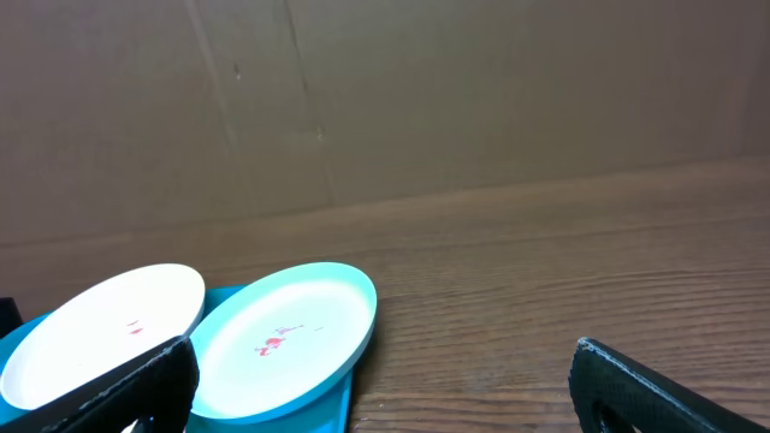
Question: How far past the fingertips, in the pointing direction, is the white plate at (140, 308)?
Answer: 0.282 meters

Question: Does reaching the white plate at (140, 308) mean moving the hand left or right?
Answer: Left

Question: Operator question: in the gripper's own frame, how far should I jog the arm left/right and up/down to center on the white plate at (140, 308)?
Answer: Left: 0.276 meters and down: 0.208 meters

